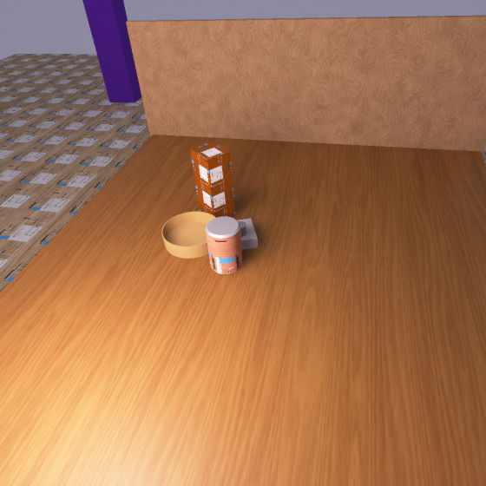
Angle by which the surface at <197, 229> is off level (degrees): 0
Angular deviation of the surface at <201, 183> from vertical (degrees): 0
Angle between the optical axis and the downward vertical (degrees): 51
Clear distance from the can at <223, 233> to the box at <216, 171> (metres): 0.116
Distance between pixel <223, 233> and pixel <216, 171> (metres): 0.193
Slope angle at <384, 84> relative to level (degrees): 90
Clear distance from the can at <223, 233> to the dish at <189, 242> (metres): 0.021
